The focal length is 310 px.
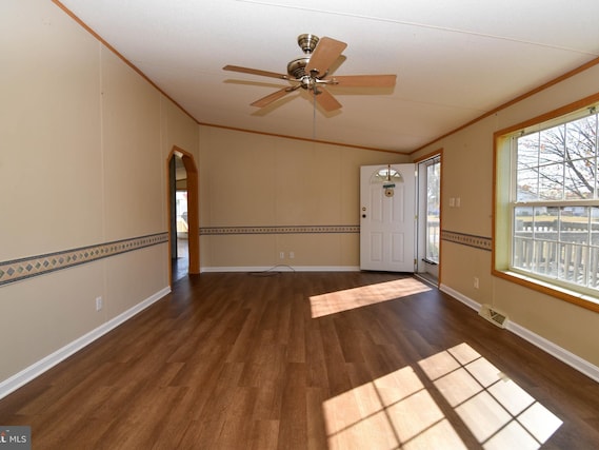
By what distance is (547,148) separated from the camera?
2.72 meters

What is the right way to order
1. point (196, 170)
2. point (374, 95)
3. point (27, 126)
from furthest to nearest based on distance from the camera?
1. point (196, 170)
2. point (374, 95)
3. point (27, 126)

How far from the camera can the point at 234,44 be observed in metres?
2.56

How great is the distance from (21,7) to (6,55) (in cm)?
37

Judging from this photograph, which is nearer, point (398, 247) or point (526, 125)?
point (526, 125)

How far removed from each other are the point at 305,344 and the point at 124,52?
10.6ft

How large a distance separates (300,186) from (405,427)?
4.54 metres

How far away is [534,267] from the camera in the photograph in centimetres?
293

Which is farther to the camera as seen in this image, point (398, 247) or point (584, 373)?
point (398, 247)

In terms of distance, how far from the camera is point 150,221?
374cm

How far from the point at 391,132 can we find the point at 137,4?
11.4 feet

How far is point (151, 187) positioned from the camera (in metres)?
3.75

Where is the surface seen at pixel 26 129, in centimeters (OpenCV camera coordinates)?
(-182, -64, 201)

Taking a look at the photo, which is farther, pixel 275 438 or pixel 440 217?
pixel 440 217

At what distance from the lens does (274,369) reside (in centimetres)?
224

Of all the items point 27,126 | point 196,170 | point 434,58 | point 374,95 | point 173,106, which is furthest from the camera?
point 196,170

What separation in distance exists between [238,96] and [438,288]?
12.6ft

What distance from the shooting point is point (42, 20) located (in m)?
2.11

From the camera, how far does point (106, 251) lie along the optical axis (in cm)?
285

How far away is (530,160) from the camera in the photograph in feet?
9.66

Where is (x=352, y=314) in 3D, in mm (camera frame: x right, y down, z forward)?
(587, 1003, 3432)

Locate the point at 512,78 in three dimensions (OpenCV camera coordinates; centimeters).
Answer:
(178, -122, 258)

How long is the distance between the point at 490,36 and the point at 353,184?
3.85 metres
